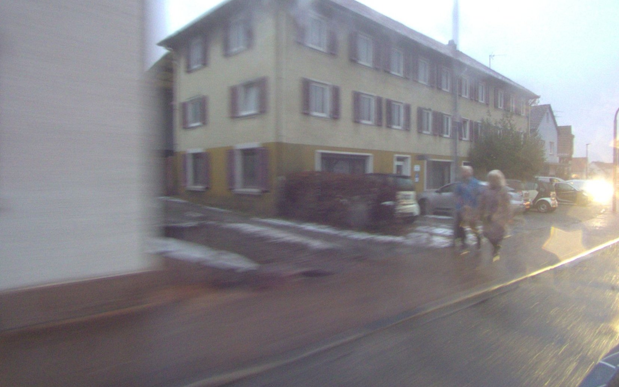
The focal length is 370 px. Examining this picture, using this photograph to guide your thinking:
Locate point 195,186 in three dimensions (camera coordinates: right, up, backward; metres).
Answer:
(-5.02, 0.32, -16.41)

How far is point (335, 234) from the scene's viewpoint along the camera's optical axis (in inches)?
369

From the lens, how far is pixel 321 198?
11070 millimetres

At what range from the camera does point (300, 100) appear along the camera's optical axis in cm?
1299

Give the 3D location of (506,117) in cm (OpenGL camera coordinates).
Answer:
(1366, 508, -2553)

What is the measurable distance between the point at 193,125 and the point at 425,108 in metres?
11.3

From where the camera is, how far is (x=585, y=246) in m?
8.78

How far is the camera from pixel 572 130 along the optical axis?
4869 cm

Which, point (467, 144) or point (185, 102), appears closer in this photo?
point (185, 102)

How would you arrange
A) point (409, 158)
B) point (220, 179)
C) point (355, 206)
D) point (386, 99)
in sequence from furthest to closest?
point (409, 158), point (386, 99), point (220, 179), point (355, 206)

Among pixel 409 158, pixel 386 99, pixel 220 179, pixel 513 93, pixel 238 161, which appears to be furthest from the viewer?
pixel 513 93

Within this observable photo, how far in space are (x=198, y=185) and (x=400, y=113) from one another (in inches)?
388

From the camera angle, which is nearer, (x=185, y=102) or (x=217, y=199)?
(x=217, y=199)

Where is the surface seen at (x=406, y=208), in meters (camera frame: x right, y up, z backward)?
(2.90, -0.42, -11.18)

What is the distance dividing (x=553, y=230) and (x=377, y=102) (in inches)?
319

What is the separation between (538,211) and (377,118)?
9.19m

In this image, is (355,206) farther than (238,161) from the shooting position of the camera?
No

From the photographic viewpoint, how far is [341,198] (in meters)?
10.2

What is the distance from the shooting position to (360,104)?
15075mm

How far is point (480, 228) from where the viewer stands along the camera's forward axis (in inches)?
295

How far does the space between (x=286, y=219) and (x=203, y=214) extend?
2.92 meters

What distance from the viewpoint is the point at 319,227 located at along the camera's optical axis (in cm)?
1017

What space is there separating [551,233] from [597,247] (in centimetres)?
175
